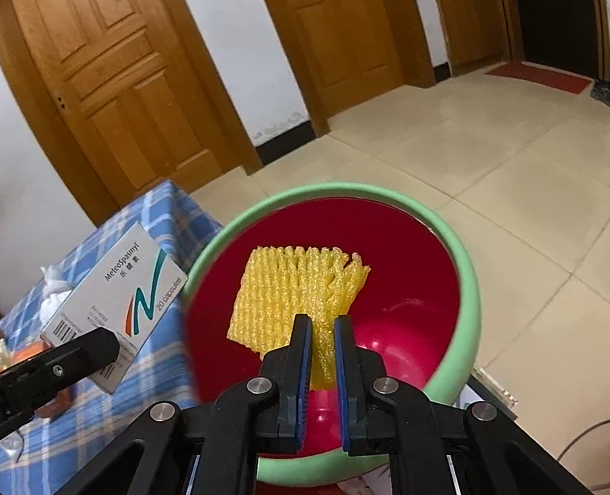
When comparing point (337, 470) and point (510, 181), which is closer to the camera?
point (337, 470)

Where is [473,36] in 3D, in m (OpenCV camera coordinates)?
(1.219, -1.574, 1.706)

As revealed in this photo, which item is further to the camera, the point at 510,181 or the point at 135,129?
the point at 135,129

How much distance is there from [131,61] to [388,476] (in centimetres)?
189.6

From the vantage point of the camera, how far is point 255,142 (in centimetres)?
161.7

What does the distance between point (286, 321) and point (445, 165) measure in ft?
3.99

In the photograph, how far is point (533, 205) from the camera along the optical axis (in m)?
0.83

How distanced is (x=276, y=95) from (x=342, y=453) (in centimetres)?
166.4

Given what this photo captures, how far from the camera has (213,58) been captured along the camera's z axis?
128.5cm

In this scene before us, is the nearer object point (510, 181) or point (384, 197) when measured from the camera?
point (384, 197)

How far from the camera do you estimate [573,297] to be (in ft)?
1.88

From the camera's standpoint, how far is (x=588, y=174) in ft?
2.65

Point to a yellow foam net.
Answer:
[296, 291]

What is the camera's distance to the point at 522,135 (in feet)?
3.67

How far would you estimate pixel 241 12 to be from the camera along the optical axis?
120.3 centimetres

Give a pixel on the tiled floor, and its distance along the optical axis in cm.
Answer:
[562, 210], 76.5 cm

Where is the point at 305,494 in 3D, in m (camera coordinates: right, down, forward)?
(-0.004, 0.256, 0.254)

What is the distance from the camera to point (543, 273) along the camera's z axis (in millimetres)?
662

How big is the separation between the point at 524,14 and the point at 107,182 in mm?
3213
